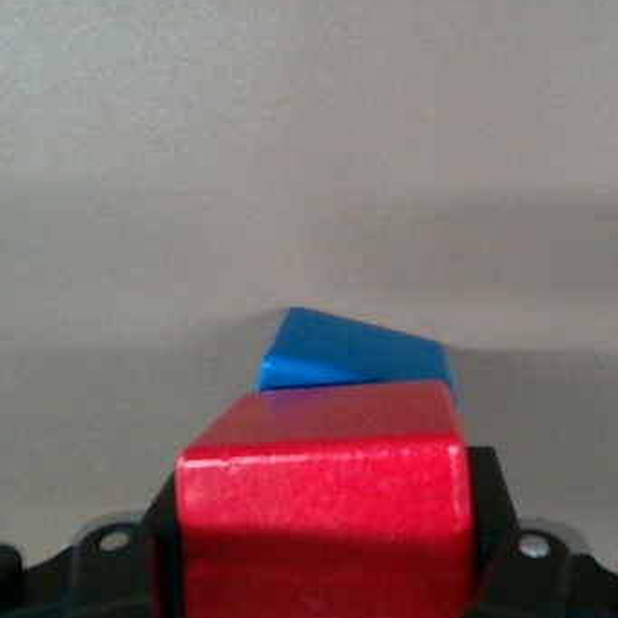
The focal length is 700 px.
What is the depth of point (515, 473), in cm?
22.5
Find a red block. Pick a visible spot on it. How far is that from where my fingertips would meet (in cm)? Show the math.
Where the fingertips would meet: pixel (349, 482), depth ≈ 16.4 cm
Red block: pixel (325, 497), depth ≈ 11.9 cm
Ahead = object depth - fingertip depth = 11.9 - 16.4 = -4.5 cm
Right of the fingertips ≈ -0.1 cm
Down from the fingertips ≈ -1.4 cm
Total distance = √(ahead² + right² + down²) = √((-4.5)² + (-0.1)² + (-1.4)²) = 4.7 cm
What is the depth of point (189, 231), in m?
0.21
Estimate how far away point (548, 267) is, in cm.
21.6
